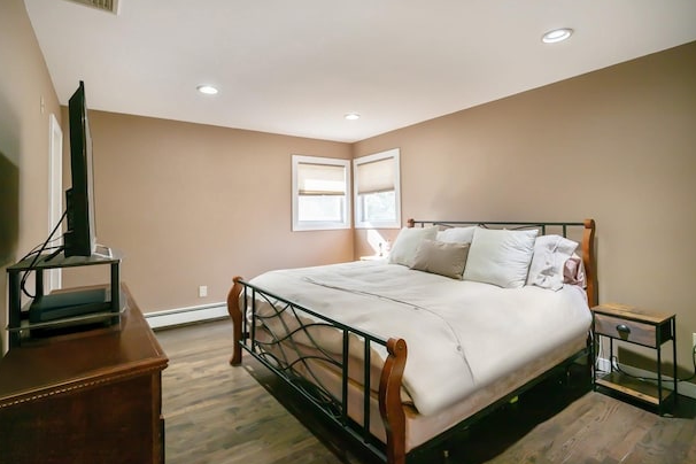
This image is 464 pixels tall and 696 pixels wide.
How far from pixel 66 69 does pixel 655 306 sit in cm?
455

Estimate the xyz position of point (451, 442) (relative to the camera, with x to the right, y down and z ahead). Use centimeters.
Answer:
(55, 111, 190)

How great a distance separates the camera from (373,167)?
5.03 m

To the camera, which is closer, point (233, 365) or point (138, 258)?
point (233, 365)

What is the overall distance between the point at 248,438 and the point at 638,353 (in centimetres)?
278

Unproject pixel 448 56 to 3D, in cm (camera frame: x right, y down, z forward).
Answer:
(70, -121, 253)

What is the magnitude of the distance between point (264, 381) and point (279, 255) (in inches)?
88.6

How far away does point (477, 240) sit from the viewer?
120 inches

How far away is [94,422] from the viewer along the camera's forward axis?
2.93ft

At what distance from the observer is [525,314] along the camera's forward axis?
2.23 m

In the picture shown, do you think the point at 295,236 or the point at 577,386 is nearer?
the point at 577,386

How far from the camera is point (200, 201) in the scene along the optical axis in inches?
165

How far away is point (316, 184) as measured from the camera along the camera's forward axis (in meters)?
5.11

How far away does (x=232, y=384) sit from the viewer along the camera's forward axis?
8.79ft

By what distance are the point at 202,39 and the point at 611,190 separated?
3.07 m

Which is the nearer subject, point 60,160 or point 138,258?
point 60,160

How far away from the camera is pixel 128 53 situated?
2391 mm

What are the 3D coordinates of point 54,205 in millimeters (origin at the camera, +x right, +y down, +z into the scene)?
(-2400, -221, 2925)

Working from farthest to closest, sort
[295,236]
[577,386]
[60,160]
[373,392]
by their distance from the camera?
[295,236]
[60,160]
[577,386]
[373,392]

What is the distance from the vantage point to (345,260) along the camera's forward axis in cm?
539

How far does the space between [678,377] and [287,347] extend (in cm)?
267

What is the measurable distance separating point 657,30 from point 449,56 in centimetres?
121

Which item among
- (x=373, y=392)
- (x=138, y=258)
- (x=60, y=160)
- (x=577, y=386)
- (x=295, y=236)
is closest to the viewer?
(x=373, y=392)
